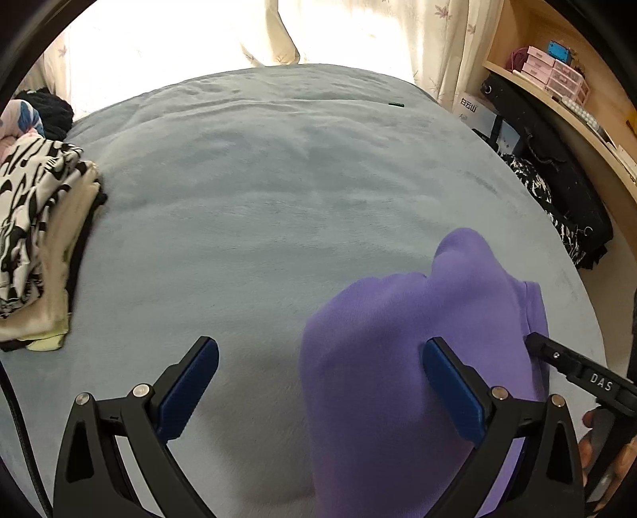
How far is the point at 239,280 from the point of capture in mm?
238

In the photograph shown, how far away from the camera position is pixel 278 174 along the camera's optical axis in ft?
1.067

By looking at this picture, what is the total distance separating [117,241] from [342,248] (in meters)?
0.299

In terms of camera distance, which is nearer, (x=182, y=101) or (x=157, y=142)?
(x=157, y=142)

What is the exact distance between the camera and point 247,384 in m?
0.188

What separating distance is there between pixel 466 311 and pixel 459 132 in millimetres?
600

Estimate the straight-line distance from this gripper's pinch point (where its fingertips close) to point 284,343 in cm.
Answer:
9.0

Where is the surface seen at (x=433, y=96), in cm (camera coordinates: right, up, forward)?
(49.7, 74.6, 76.8)

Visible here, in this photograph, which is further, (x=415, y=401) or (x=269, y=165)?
(x=269, y=165)

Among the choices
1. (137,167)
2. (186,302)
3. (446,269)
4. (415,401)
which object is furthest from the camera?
(137,167)

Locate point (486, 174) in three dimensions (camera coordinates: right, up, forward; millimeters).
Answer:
(355, 203, 399)

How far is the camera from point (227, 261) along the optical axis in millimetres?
248

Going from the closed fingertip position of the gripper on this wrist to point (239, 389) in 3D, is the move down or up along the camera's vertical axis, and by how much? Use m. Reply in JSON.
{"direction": "down", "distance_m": 0.066}

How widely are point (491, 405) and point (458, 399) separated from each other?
1.5 cm

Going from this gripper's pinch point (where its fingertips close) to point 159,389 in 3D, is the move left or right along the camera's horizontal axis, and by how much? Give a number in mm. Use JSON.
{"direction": "left", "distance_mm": 55}

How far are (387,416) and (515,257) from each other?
352 millimetres

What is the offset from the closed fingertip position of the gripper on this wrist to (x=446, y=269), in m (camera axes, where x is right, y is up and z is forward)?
(0.077, 0.035, 0.002)

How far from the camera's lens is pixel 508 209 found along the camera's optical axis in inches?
13.87

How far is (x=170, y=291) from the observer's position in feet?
0.734

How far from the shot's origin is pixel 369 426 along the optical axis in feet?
0.329

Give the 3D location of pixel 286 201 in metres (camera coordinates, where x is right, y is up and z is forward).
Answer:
(-0.040, 0.087, 0.300)

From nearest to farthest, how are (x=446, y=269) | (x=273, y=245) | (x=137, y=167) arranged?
1. (x=446, y=269)
2. (x=273, y=245)
3. (x=137, y=167)

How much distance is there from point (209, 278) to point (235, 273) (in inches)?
1.12

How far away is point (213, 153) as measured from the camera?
34.0 cm

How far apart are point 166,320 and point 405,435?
0.740 ft

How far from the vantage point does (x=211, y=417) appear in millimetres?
167

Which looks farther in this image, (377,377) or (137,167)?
(137,167)
